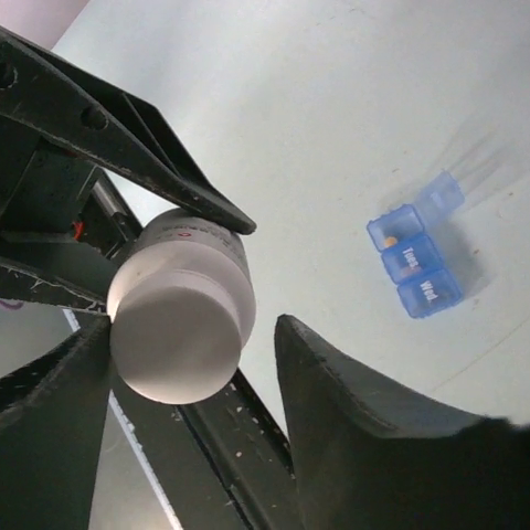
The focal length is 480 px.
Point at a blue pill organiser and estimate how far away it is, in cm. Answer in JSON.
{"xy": [412, 260], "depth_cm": 36.0}
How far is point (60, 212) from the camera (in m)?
0.225
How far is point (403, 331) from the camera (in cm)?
37.4
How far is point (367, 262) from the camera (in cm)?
40.0
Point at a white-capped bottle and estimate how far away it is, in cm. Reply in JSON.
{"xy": [181, 295], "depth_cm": 13.1}
